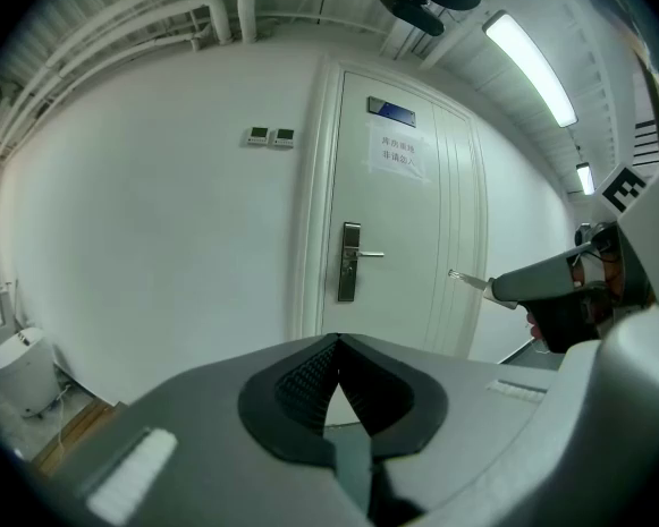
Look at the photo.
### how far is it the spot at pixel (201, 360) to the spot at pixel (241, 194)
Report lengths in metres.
0.736 m

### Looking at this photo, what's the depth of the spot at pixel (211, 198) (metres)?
0.567 m

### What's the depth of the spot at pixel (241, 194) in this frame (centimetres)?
58.7 cm

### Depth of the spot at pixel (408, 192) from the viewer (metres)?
0.711 m

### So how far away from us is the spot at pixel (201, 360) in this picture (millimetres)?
616 mm

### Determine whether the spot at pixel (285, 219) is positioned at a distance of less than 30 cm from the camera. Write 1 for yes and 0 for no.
0

